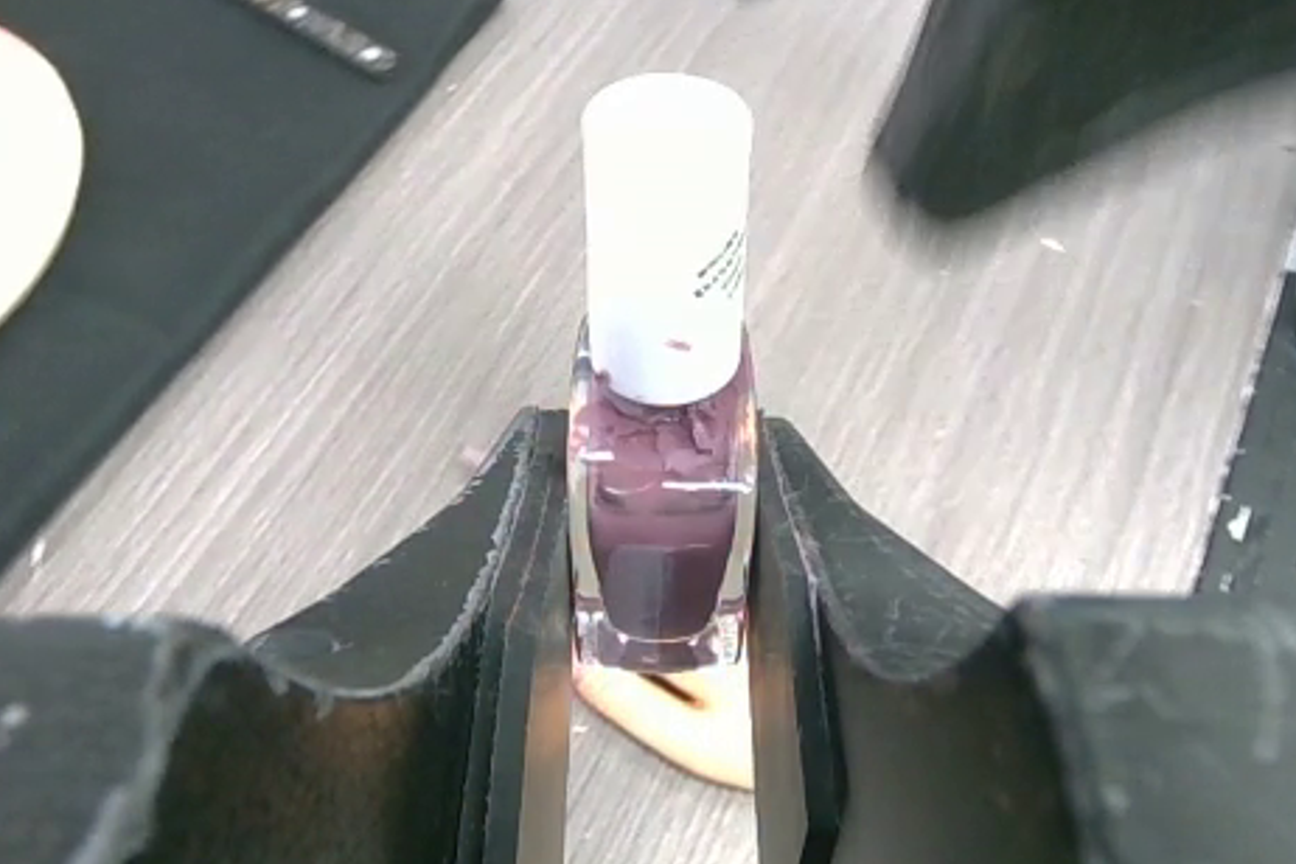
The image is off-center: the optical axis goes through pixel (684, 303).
[request] What is the position of the bottle in cm, measured from the camera along the axes x forward, y left, z up?
[reply] (11.2, 0.2, -0.9)
